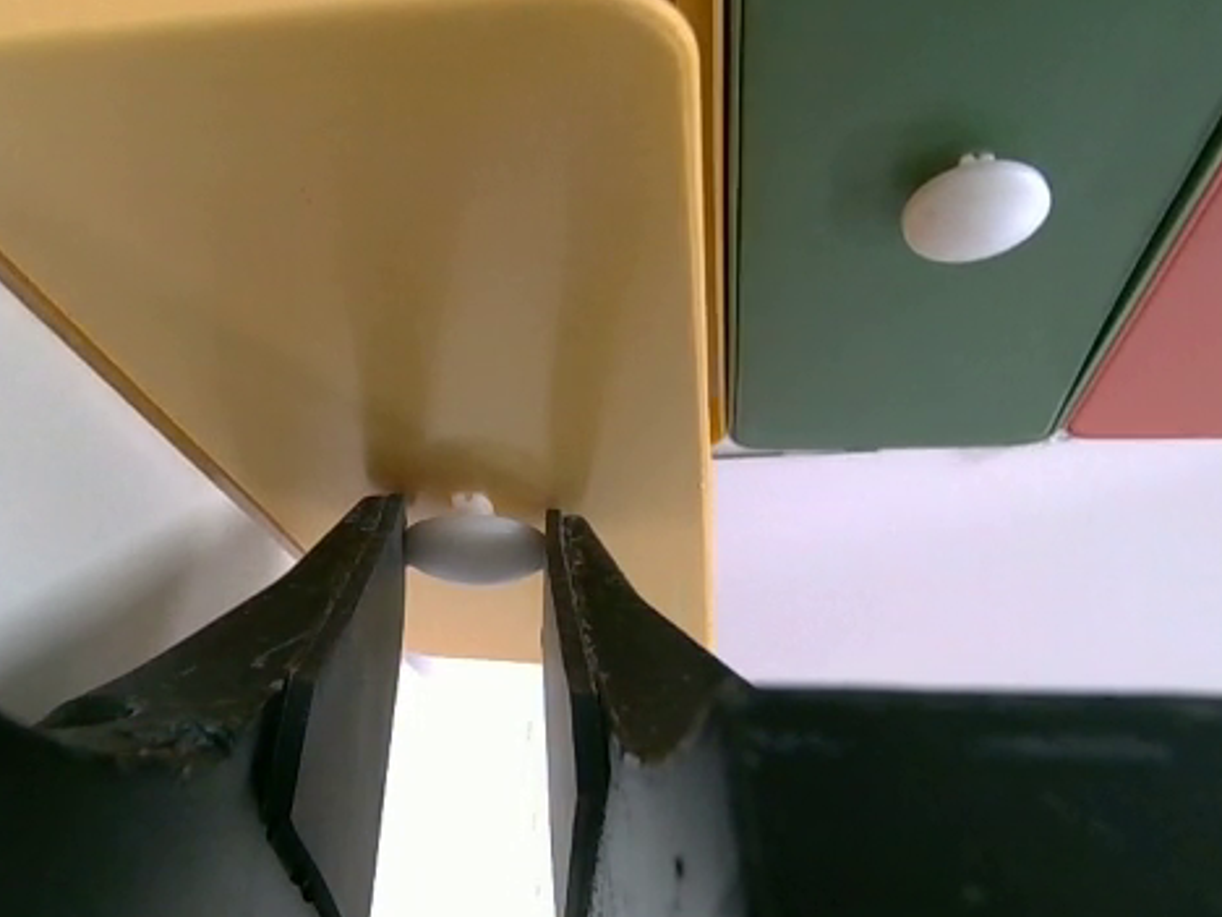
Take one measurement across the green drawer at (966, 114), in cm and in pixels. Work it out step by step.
Actual size ≈ 6.9 cm
Edge pixels: (732, 114), (1220, 114)
Apparent size = 1220 − 732 = 488 px
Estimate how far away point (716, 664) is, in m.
0.090
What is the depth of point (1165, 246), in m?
0.170
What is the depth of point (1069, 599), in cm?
71.0
